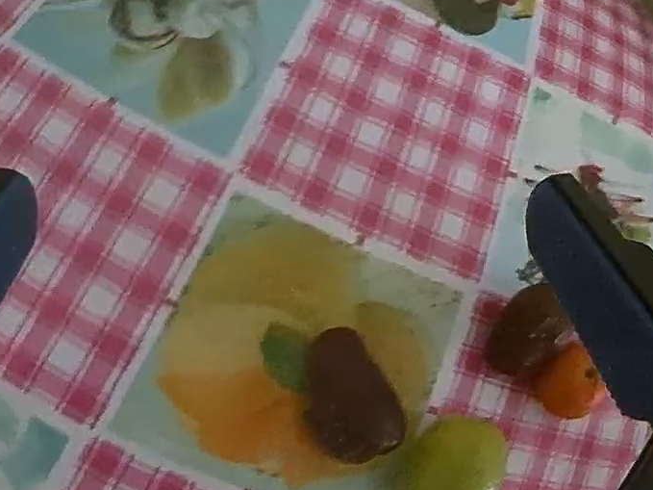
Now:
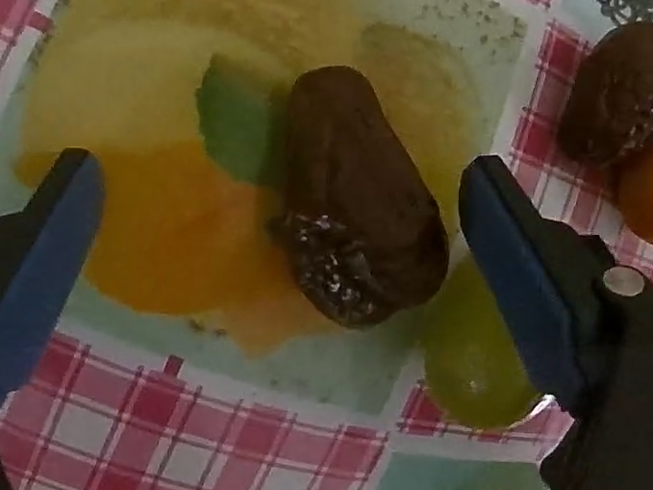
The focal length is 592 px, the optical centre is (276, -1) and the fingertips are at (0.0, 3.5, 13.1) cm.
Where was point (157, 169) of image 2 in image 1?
[237, 383]
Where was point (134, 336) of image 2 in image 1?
[222, 476]
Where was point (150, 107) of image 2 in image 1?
[234, 349]
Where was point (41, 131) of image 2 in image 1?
[172, 361]
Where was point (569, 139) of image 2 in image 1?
[493, 359]
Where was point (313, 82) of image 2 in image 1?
[326, 337]
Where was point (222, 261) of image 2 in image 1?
[276, 434]
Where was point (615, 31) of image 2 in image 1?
[524, 290]
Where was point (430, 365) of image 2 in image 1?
out of view
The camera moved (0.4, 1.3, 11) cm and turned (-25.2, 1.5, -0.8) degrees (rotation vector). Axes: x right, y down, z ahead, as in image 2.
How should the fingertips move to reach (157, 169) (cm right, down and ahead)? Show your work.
In image 1: (237, 383)
Lens distortion: too large to triangulate
Depth ~ 12.2 cm
Right of the camera ~ -2.6 cm
Down from the camera ~ 3.7 cm
Offset = (right, down, depth) - fingertips = (-2.6, 3.7, 12.2) - (0.0, 3.5, 13.1) = (-2.6, 0.2, -0.9) cm
Between the fingers? maybe
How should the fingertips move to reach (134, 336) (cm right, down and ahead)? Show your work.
In image 1: (222, 476)
Lens distortion: too large to triangulate
Depth ~ 11.2 cm
Right of the camera ~ -3.1 cm
Down from the camera ~ 7.4 cm
Offset = (right, down, depth) - fingertips = (-3.1, 7.4, 11.2) - (0.0, 3.5, 13.1) = (-3.1, 3.9, -1.9) cm
Between the fingers? no
